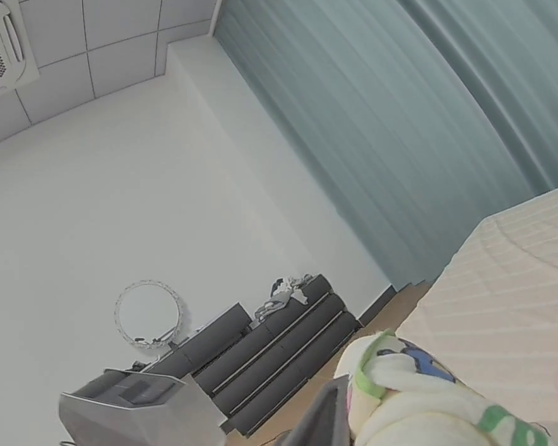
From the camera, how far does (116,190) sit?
2575mm

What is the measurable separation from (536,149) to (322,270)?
1.722 meters

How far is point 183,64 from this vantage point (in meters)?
2.665

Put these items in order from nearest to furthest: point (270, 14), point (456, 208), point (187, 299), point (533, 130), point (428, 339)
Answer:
point (428, 339)
point (533, 130)
point (456, 208)
point (270, 14)
point (187, 299)

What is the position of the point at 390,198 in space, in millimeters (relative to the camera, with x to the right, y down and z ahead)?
(767, -169, 2167)

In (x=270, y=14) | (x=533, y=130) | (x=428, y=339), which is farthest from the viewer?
(x=270, y=14)

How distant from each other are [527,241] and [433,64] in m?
1.058

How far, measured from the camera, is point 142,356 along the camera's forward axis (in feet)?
7.476

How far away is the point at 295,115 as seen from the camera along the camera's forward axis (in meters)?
2.497

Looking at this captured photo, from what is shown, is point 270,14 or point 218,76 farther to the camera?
point 218,76

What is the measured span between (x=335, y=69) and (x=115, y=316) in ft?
7.546

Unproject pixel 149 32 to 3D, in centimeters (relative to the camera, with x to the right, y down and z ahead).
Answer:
(-111.9, -151.5, 241.0)

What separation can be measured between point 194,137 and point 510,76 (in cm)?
249.0

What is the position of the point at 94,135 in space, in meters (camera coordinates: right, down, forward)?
(-1.598, -0.714, 2.644)

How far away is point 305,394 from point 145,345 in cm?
119.0

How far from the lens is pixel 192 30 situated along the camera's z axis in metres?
2.686

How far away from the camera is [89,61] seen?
2.307m

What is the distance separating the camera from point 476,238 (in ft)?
3.865

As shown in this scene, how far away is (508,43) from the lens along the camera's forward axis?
1060 mm

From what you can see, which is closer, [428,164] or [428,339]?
[428,339]

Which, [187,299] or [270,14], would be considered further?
[187,299]

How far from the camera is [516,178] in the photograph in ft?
4.432

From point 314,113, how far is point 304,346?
5.554 ft
